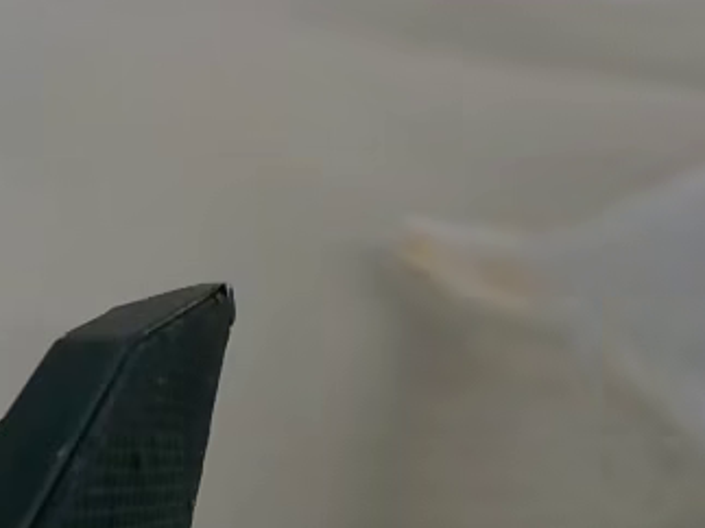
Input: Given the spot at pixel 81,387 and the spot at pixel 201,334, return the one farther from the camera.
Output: the spot at pixel 201,334
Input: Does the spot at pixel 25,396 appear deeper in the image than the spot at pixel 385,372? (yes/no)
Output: no
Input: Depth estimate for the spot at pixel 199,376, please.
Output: 3.7 inches
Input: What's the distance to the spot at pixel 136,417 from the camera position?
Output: 2.9 inches
